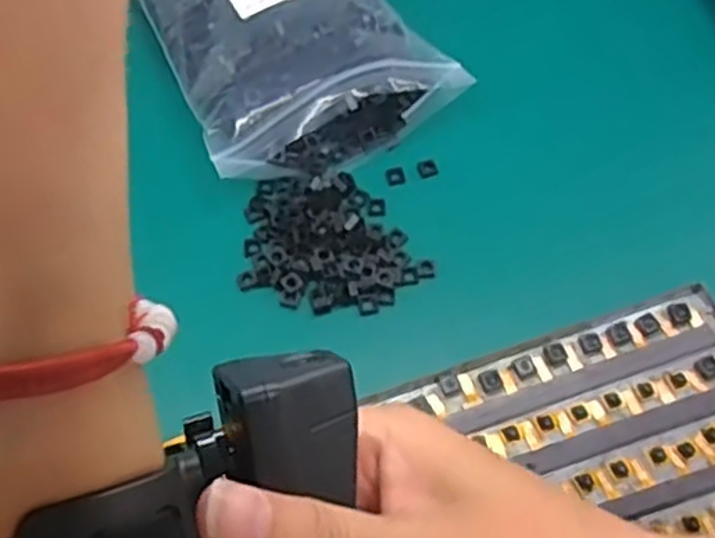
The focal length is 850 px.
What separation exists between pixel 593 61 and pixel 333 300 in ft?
0.919

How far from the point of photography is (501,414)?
14.70 inches

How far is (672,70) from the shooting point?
53.7 centimetres

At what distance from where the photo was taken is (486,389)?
14.99 inches

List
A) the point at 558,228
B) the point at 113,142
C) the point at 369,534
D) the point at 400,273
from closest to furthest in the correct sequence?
the point at 113,142 < the point at 369,534 < the point at 400,273 < the point at 558,228

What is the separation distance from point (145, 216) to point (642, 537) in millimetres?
307

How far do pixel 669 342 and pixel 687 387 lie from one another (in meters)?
0.022

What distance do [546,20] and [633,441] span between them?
325mm

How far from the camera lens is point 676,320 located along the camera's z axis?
0.399 meters

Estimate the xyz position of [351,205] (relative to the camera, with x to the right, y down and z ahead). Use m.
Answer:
(-0.003, -0.032, 0.431)

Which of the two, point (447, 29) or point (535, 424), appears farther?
point (447, 29)

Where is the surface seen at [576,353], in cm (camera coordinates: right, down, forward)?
(9.8, 3.8, 39.0)

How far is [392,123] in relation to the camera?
44.9 centimetres

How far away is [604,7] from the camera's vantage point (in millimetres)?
564

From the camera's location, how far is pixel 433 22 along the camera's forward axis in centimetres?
62.9

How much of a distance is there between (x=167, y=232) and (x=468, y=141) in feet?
0.875

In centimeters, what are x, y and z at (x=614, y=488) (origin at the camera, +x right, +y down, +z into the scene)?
(10.5, 9.0, 35.8)

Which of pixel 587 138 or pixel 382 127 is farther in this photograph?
pixel 587 138

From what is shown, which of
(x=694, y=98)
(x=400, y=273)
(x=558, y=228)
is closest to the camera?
(x=400, y=273)

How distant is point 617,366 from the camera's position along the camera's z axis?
38.8 centimetres

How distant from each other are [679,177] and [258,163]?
0.912 ft

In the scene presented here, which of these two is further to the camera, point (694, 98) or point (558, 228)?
point (558, 228)

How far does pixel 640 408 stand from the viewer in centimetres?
37.8
